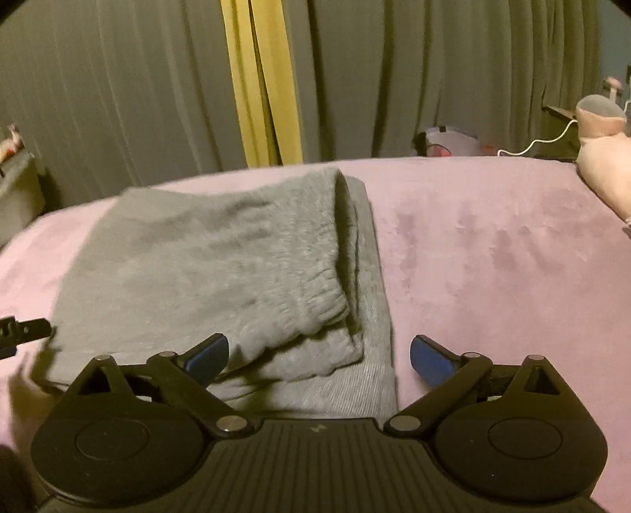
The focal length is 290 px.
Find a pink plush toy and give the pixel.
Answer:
(603,158)

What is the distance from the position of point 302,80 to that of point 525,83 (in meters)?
0.92

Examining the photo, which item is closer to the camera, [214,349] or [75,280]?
[214,349]

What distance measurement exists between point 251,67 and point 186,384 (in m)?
1.09

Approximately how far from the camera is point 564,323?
0.559 feet

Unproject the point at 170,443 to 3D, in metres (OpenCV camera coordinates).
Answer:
(-0.029, 0.036, 0.045)

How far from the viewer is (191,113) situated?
0.95 meters

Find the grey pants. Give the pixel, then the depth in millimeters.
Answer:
[221,257], 213 millimeters

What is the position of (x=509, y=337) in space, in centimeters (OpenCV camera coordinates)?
(14.1, 5.4, 17.7)

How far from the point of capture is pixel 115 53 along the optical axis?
73.8 cm

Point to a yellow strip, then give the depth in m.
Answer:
[260,79], 0.895 m

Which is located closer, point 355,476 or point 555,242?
point 355,476

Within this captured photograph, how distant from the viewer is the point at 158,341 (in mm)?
187

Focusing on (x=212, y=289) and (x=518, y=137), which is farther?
(x=518, y=137)

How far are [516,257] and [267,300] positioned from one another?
0.23 metres

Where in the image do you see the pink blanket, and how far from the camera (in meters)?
(493, 257), 0.239 meters

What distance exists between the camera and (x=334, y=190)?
0.671 feet

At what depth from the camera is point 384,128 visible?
40.22 inches

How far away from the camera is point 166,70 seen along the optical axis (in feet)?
2.72

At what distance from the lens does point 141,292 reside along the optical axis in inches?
8.71

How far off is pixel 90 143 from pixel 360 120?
4.080 ft
